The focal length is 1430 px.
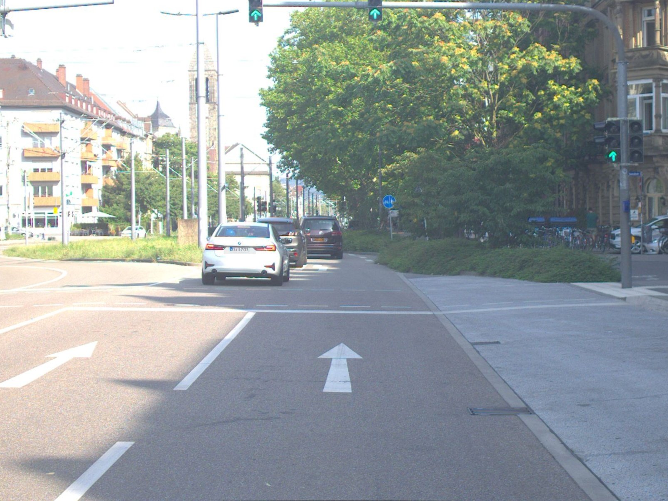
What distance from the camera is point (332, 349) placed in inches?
651

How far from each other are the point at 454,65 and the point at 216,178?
65.5 ft

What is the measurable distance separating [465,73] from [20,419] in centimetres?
5622

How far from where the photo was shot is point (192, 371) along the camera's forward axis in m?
14.3

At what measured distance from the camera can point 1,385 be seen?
12.9 meters

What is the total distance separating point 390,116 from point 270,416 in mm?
58013

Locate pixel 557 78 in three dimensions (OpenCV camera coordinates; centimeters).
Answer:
(1114, -851, 7112)

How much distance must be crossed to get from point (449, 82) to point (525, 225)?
3112 centimetres

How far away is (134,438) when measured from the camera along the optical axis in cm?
1003

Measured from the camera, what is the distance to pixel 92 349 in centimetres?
1640

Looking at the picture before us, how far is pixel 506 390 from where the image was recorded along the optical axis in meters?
13.1

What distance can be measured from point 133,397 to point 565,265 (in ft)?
66.5

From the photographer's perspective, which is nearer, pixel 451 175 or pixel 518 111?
pixel 451 175

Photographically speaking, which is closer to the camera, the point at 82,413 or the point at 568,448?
the point at 568,448

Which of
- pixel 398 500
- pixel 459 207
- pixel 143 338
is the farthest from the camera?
pixel 459 207

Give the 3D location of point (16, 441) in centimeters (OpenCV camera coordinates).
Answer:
(-218, 131, 983)

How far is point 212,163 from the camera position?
160 ft

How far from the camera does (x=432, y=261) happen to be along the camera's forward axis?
40482 mm

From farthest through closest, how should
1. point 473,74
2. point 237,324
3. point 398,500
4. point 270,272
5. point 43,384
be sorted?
point 473,74 → point 270,272 → point 237,324 → point 43,384 → point 398,500

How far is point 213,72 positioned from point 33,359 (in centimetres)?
3419

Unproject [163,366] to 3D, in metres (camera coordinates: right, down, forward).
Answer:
(-1.75, 1.18, 14.64)

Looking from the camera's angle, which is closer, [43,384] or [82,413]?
[82,413]

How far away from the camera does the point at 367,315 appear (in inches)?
868
